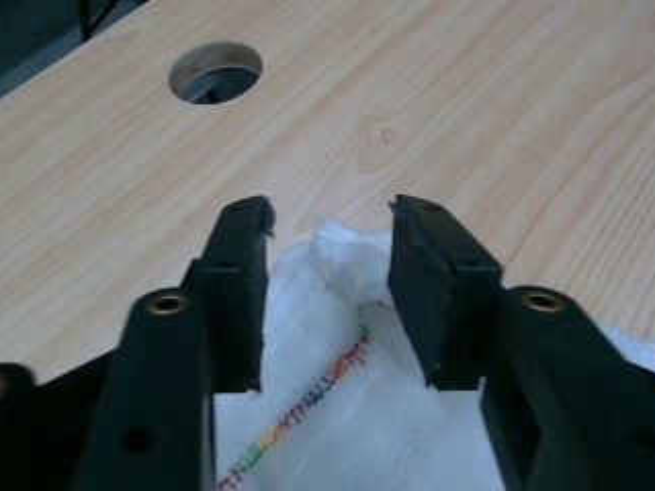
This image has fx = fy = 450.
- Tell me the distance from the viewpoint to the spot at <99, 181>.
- around 7.7 inches
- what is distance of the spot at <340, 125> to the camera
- around 8.1 inches
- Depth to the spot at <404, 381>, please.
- around 5.8 inches
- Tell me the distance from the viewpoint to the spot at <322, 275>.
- around 6.5 inches
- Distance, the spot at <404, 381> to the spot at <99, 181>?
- around 6.1 inches
